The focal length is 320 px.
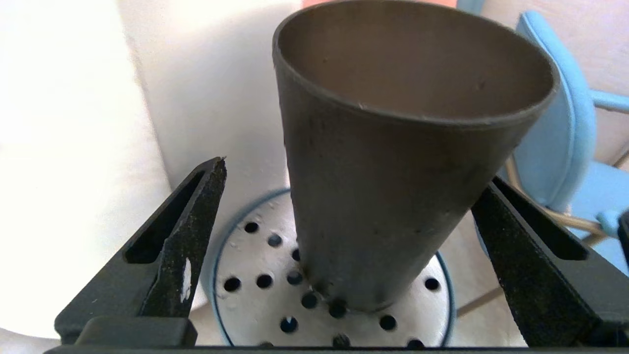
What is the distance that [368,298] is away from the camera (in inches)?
5.59

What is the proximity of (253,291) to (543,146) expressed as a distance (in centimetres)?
63.9

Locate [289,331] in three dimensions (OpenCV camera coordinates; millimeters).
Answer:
(-12, 70, 146)

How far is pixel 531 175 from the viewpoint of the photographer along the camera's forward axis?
62.8 cm

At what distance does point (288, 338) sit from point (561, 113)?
607 millimetres

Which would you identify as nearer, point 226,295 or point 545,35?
point 226,295

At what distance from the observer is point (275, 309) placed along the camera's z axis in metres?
0.15

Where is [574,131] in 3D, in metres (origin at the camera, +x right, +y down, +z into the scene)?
(0.421, -0.081, 0.510)

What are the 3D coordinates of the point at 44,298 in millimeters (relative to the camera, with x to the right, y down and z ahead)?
(-129, 56, 150)

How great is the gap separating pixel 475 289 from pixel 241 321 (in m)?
1.07

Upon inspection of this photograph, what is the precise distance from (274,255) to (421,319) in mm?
81

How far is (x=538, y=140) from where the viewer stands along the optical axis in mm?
607

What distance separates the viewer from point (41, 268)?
14.8 cm

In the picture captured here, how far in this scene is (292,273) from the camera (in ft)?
0.55

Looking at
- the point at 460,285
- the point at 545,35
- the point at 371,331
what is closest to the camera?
the point at 371,331

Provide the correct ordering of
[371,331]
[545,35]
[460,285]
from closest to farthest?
[371,331] < [545,35] < [460,285]

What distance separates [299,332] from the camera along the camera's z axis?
0.479ft

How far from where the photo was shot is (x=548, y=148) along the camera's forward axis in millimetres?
574

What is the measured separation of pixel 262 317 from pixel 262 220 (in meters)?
0.06

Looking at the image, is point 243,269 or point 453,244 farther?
point 453,244

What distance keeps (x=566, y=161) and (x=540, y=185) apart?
84 mm

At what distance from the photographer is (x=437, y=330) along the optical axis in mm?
153
